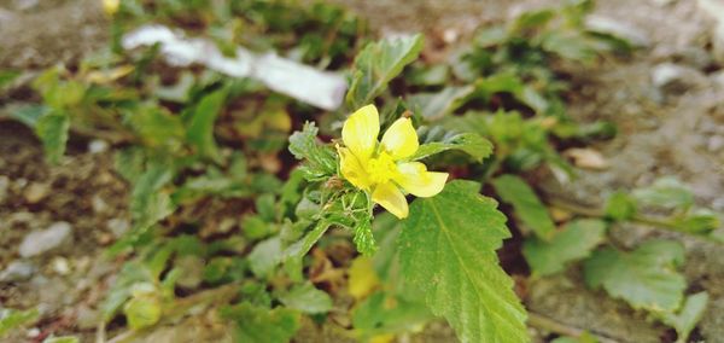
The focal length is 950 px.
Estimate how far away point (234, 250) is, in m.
0.21
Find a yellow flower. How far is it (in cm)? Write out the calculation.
Location: (385, 161)
Edges: (346, 120), (419, 196)
Size in pixels = √((419 − 346)² + (196 − 120)²) = 105 px
Actual size ≈ 1.8 cm
Depth = focal length × actual size ÷ size in pixels = 950 × 1.8 ÷ 105 = 16.3 cm
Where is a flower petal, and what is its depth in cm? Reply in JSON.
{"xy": [362, 132], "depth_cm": 16.6}
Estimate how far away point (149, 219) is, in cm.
20.9
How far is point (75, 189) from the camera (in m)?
0.23
